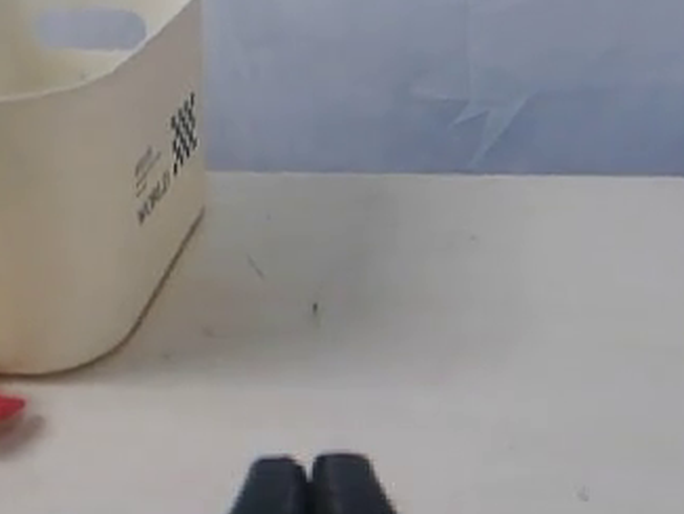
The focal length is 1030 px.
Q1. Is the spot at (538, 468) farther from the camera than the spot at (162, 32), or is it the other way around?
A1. The spot at (162, 32)

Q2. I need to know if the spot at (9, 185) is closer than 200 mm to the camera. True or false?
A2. False

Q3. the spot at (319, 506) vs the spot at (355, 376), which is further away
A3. The spot at (355, 376)

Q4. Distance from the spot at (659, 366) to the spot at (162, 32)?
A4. 289 mm

